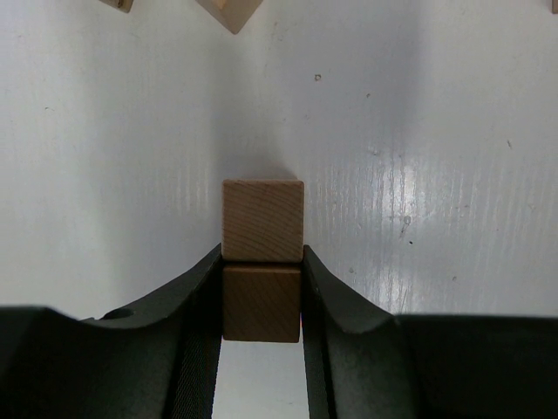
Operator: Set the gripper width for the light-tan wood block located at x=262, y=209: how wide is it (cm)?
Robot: approx. 2.9 centimetres
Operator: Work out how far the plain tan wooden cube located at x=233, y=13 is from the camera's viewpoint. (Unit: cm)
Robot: approx. 12.4 centimetres
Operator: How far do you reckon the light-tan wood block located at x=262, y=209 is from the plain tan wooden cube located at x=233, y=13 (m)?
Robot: approx. 0.073 metres
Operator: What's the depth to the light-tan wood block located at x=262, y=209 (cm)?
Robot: approx. 12.3 centimetres
